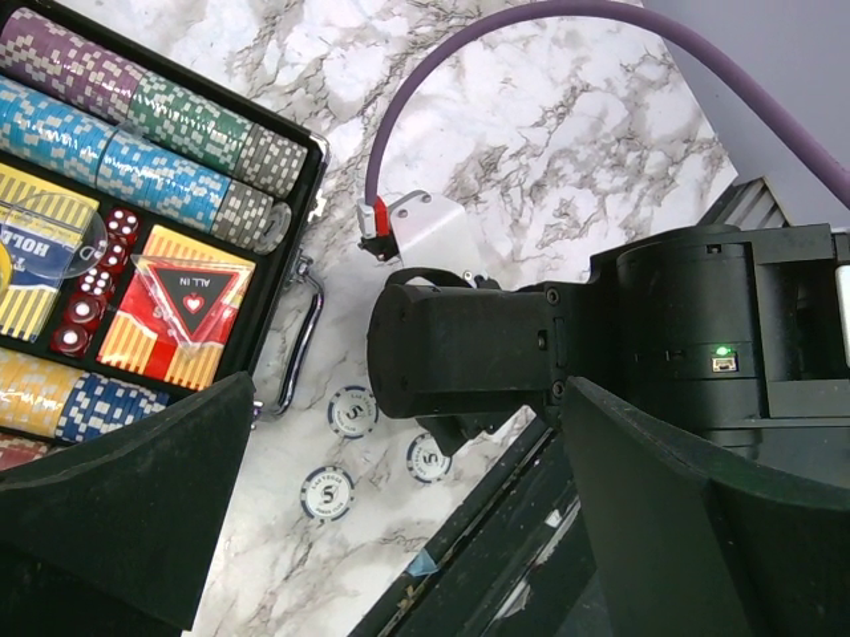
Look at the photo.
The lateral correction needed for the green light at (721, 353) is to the right.
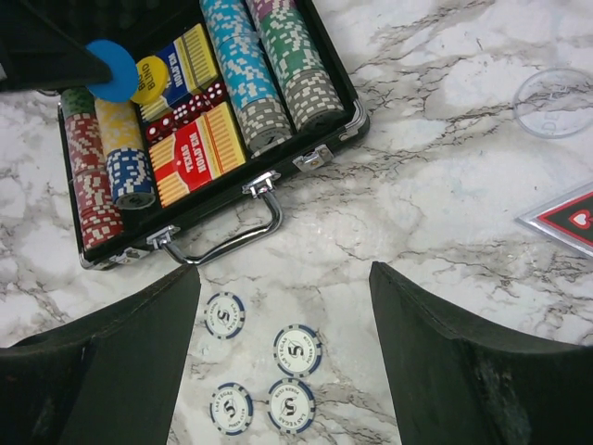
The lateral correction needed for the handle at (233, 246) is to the left.
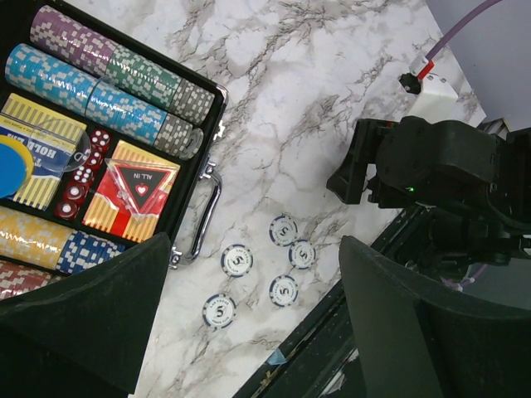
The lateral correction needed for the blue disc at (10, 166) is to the left.
